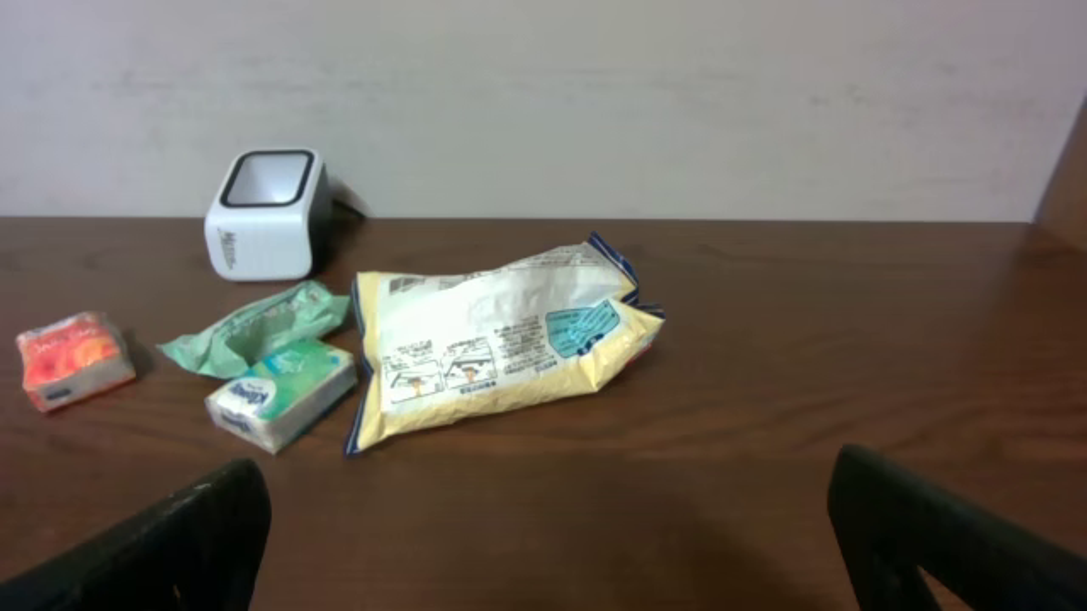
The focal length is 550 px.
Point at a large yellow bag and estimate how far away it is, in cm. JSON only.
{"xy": [506, 338], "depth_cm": 33.2}
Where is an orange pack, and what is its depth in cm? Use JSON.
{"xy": [77, 364], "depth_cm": 34.3}
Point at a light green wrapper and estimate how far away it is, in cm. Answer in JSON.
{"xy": [299, 313], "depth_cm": 39.4}
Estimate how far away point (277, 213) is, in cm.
46.4
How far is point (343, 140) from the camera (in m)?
0.56
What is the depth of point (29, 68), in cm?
53.5
